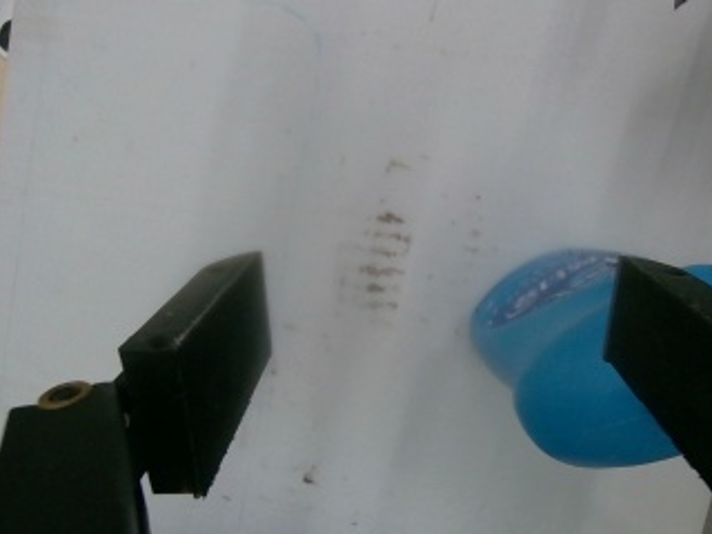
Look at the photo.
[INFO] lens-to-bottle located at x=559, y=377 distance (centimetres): 14.9
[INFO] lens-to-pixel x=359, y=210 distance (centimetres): 30.6
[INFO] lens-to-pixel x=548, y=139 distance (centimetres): 28.9
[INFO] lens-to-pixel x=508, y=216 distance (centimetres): 29.5
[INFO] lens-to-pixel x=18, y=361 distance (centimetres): 33.9
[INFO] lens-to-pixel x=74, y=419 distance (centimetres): 6.6
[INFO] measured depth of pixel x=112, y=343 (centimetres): 33.1
